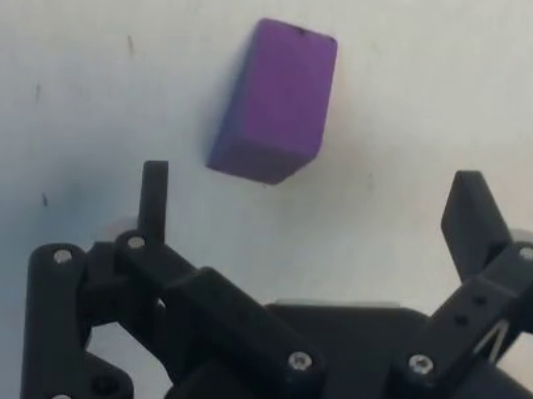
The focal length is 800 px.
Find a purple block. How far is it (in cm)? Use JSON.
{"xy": [275, 116], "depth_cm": 25.7}
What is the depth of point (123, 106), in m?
0.28
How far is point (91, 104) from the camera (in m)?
0.28
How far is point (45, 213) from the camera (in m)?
0.31
